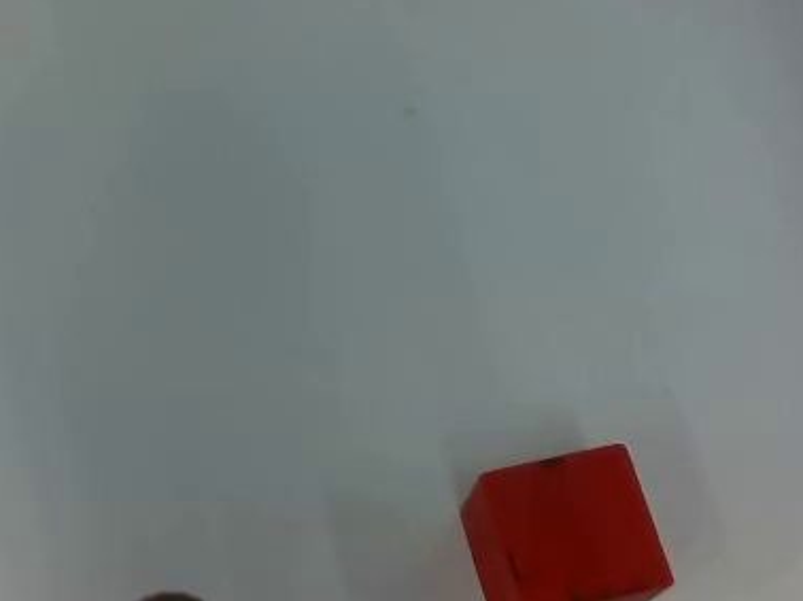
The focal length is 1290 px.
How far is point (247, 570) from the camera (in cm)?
46.1
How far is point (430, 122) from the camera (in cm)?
53.3
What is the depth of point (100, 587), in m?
0.459
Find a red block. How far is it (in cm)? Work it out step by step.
Location: (561, 536)
Edge pixels: (477, 564), (649, 515)
Size in the image = sqrt((649 - 477)^2 + (564 - 515)^2) = 179 px
Actual size ≈ 6.0 cm
Depth = focal length * actual size / size in the image = 1290 * 6.0 / 179 = 43.2 cm
